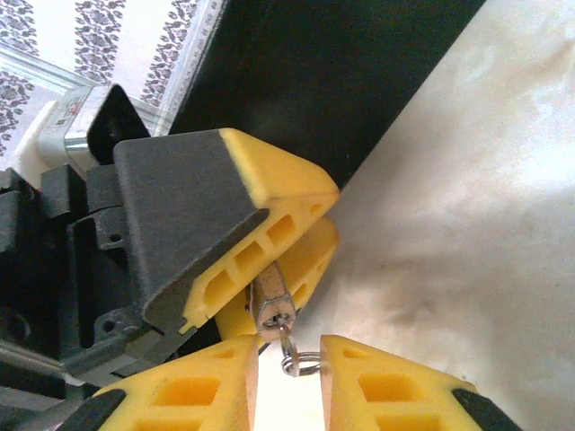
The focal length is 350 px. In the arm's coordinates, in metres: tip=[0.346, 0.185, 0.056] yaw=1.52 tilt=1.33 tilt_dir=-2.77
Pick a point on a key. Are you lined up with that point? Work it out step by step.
Key: at (270, 300)
Where the gripper would land, going straight down: (290, 352)
Error right in the image ≈ -0.003 m
Error up in the image ≈ 0.016 m
Image right, in the arm's axes = (cos(yaw), sin(yaw)) = (cos(1.52), sin(1.52)) = (0.051, 0.999)
Image up, in the arm's axes = (-sin(yaw), cos(yaw)) = (-0.999, 0.051)
Move = error right × image right + error up × image up = -0.003 × (0.051, 0.999) + 0.016 × (-0.999, 0.051) = (-0.016, -0.002) m
Goal = tip + move = (0.346, 0.185) + (-0.016, -0.002) = (0.330, 0.183) m
Length of the move = √((-0.016)² + (-0.002)²) = 0.016 m
Lined up (within 0.02 m)? 0.016 < 0.02, so yes
